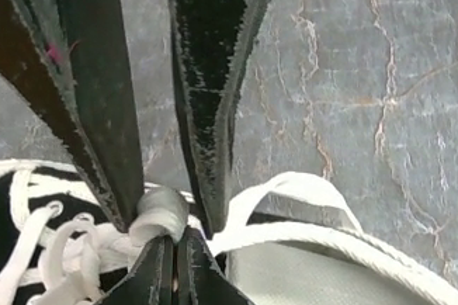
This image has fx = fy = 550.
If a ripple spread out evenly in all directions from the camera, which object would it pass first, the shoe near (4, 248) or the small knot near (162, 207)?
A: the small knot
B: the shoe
A
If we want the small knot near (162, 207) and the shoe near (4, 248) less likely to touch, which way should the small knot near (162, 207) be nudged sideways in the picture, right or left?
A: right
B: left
A
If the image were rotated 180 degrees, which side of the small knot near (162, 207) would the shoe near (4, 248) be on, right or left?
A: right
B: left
A
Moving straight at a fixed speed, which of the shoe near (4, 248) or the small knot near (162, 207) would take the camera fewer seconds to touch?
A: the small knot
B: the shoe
A
